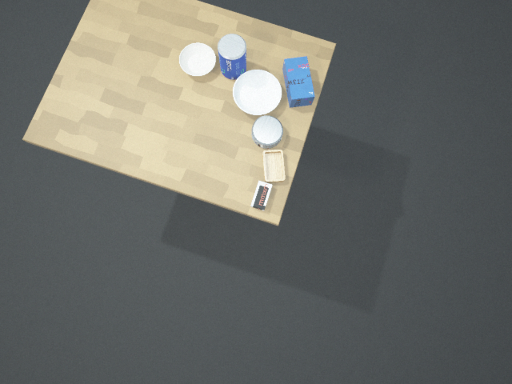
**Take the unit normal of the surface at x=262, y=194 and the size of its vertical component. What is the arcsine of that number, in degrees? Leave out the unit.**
90

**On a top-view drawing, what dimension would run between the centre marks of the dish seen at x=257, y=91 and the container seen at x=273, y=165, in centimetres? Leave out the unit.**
21.0

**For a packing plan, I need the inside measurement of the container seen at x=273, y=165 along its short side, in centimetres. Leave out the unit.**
4.4

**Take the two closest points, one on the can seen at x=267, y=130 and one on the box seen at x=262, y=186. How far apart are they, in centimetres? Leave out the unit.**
9.5

